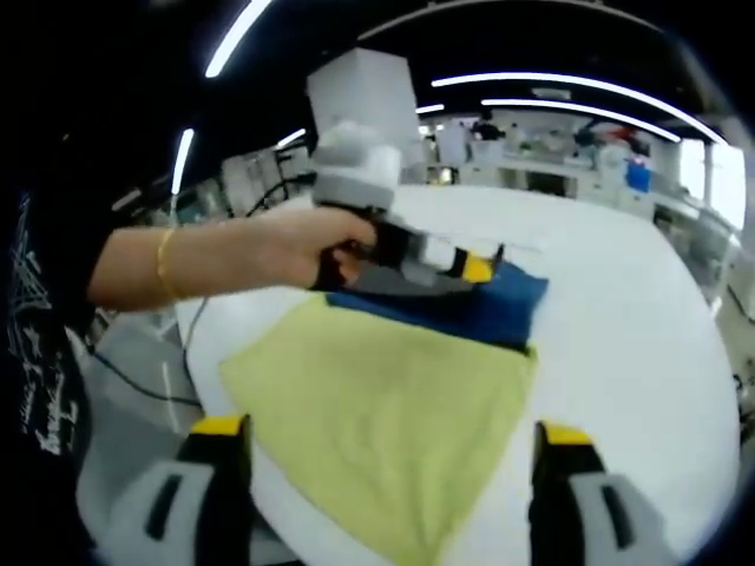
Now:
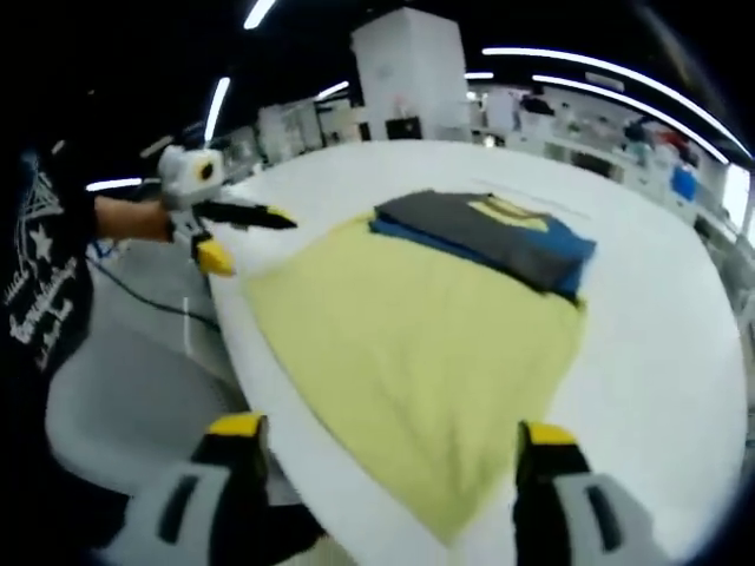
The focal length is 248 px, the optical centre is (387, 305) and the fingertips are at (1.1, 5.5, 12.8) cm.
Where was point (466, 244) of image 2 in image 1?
[418, 311]
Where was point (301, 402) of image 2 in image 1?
[284, 479]
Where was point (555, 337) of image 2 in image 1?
[504, 393]
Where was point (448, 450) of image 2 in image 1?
[413, 510]
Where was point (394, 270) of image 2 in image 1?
[352, 348]
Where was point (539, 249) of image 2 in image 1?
[489, 303]
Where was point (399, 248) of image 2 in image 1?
[355, 321]
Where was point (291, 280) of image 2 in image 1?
[261, 359]
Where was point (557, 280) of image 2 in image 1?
[506, 332]
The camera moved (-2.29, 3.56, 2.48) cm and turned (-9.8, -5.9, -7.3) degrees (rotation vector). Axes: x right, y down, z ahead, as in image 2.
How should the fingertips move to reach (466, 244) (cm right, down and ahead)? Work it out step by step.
Same point in image 1: (418, 311)
Lens distortion: too large to triangulate
Estimated depth ~ 29.1 cm
Right of the camera ~ 9.8 cm
Down from the camera ~ -7.6 cm
From the fingertips = (right, down, depth) - fingertips = (9.8, -7.6, 29.1) - (1.1, 5.5, 12.8) = (8.7, -13.1, 16.3) cm
Between the fingers? no
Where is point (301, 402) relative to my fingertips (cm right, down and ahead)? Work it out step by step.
Same point in image 1: (284, 479)
Lens distortion: too large to triangulate
Estimated depth ~ 17.6 cm
Right of the camera ~ -6.8 cm
Down from the camera ~ 7.7 cm
From the fingertips = (right, down, depth) - fingertips = (-6.8, 7.7, 17.6) - (1.1, 5.5, 12.8) = (-7.9, 2.2, 4.8) cm
Between the fingers? no
